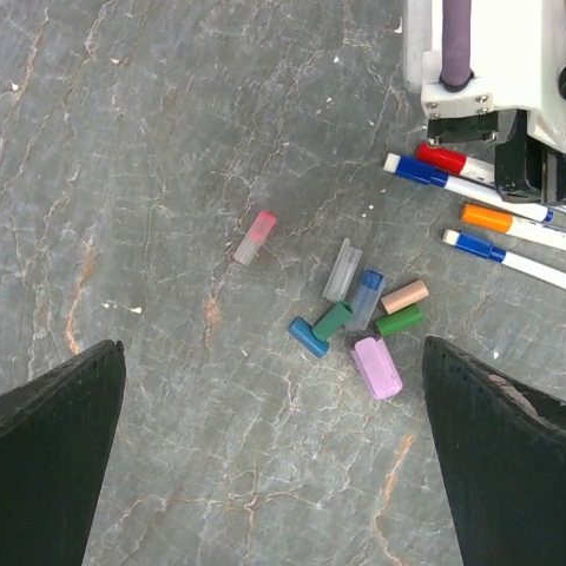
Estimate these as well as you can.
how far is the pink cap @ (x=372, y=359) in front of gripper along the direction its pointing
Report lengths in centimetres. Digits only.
9.8
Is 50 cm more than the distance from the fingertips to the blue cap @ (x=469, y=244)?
Yes
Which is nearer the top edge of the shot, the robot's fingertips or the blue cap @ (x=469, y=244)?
The blue cap @ (x=469, y=244)
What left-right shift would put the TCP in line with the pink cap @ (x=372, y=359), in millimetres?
66 to the right
